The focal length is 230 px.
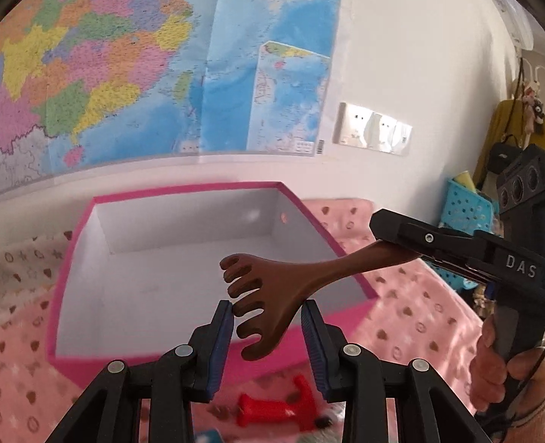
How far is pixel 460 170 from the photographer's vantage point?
701mm

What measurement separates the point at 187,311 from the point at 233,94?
11.90 inches

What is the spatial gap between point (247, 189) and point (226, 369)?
25.3 cm

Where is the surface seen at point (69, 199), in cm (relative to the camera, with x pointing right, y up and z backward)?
(-31.0, 4.4, -25.7)

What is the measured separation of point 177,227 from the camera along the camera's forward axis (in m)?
0.334

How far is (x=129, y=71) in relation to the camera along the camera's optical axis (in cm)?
22.0

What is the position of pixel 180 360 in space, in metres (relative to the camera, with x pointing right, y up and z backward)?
(-0.031, -0.047, -0.065)

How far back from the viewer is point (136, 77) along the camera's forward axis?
0.230 metres

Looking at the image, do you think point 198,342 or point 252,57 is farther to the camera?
point 252,57

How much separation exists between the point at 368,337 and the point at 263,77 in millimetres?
394

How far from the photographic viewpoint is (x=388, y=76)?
0.382 meters

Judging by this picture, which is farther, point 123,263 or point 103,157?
point 123,263

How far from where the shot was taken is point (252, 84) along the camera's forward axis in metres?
0.306

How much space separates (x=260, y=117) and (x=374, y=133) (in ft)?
0.846

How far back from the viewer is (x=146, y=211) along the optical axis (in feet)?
0.979

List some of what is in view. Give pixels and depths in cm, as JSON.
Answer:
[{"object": "open pink box", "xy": [77, 283], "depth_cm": 17.4}]

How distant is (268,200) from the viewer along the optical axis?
1.216 ft
